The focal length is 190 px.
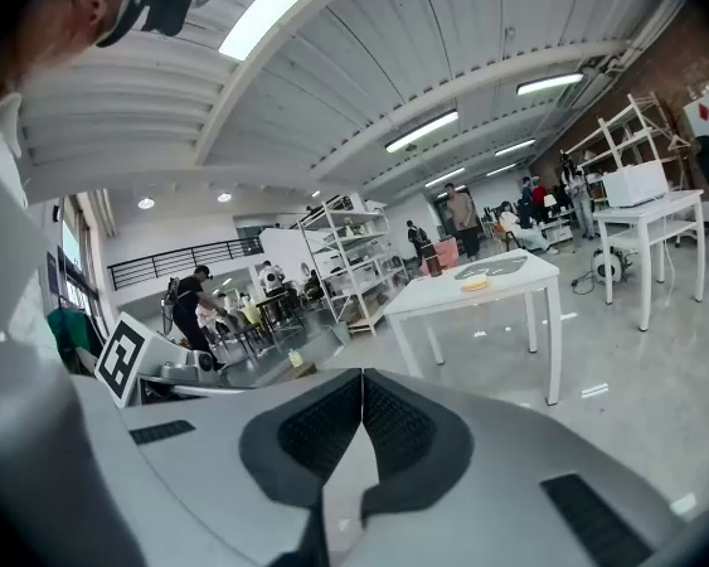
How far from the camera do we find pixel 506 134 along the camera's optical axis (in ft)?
10.818

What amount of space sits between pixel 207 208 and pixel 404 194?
7.380m

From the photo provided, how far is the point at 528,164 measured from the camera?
3990 mm

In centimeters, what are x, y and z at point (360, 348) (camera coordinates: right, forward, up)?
(7.8, 245.5, -86.1)

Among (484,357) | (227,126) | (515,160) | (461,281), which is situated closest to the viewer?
(461,281)

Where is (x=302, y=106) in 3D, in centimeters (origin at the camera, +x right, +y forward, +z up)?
(-64.7, 171.0, 209.1)

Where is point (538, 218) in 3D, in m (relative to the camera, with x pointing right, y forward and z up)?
(4.720, 3.497, 1.627)

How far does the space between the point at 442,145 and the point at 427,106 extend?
2060 mm

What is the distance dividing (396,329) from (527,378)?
0.968 metres

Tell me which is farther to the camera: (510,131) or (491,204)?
(491,204)

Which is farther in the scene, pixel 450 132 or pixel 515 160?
pixel 515 160

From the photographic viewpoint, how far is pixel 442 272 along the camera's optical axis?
125.6 cm

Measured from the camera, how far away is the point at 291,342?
293.0 cm

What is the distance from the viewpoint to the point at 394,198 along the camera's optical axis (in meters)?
5.557

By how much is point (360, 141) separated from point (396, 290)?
3.023 m

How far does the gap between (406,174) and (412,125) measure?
79.96 inches

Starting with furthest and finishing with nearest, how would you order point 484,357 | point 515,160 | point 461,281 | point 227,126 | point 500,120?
point 515,160
point 500,120
point 227,126
point 484,357
point 461,281

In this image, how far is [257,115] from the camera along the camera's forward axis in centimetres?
160.4

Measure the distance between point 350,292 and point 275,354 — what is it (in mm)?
1443

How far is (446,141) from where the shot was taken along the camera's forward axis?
11.167 feet

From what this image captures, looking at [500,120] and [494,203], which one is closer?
[500,120]

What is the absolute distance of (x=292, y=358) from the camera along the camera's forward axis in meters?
2.084

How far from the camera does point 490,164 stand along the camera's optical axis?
4.526m
